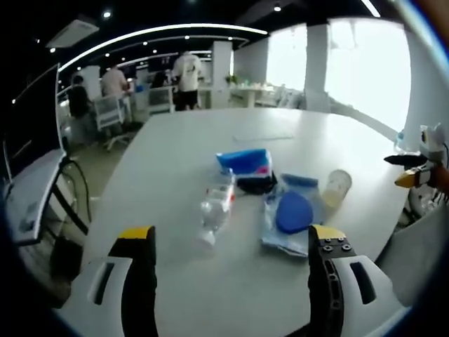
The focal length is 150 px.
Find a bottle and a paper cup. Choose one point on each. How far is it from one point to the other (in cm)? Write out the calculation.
Bottle: at (217, 203), depth ~ 23.5 cm
Paper cup: at (339, 185), depth ~ 26.8 cm
Offset in the image plane ~ 26.5 cm
Depth offset = 26.8 - 23.5 = 3.3 cm
Distance = sqrt(offset in the image plane**2 + depth offset**2) = sqrt(26.5**2 + 3.3**2) = 26.7 cm
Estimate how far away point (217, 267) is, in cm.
18.6
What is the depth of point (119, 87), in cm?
192.5
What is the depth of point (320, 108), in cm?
138.5
